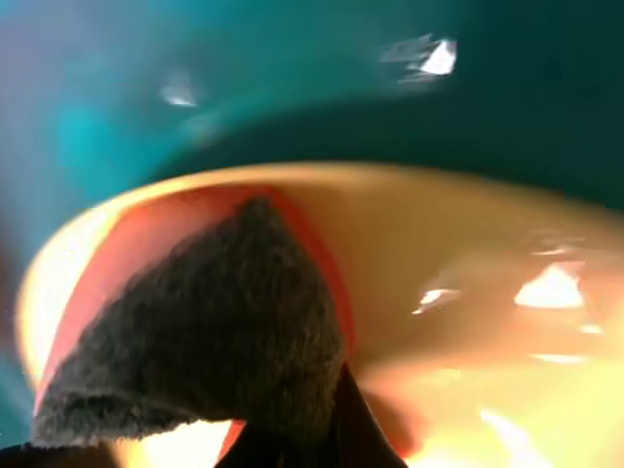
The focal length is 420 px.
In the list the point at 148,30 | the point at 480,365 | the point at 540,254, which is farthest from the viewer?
the point at 480,365

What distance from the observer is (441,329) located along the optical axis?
0.12m

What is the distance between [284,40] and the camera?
0.08 metres

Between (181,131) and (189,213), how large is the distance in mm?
19

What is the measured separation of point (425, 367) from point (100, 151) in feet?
0.35

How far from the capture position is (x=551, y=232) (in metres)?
0.10

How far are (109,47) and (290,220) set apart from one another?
5.1cm

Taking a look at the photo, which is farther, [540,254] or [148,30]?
[540,254]

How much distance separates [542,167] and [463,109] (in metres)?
0.02

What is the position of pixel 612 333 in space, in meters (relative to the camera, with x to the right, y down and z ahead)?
(0.074, 0.025, 0.103)

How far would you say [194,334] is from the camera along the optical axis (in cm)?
8.3

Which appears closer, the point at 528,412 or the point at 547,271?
the point at 547,271

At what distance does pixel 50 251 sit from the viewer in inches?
5.18

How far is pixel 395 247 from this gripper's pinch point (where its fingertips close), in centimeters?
3.9

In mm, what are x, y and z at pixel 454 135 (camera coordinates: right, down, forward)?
(29, -20, 87)

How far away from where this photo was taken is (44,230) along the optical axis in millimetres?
127

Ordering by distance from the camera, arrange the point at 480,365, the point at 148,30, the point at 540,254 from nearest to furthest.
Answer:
the point at 148,30 → the point at 540,254 → the point at 480,365

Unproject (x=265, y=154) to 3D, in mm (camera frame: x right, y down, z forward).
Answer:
(-11, -19, 98)

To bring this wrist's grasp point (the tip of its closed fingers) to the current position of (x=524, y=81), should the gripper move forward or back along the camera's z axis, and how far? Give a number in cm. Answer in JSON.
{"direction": "back", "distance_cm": 1.8}

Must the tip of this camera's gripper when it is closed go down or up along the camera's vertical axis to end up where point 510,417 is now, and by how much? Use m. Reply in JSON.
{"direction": "down", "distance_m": 0.021}

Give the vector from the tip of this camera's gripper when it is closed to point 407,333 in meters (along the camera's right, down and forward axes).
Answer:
(0.027, -0.007, 0.023)

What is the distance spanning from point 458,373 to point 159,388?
0.08 metres

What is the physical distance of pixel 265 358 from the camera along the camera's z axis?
0.08m

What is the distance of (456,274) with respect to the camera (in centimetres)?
10.7

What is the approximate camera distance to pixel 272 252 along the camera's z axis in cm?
9.0

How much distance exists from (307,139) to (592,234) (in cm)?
6.6
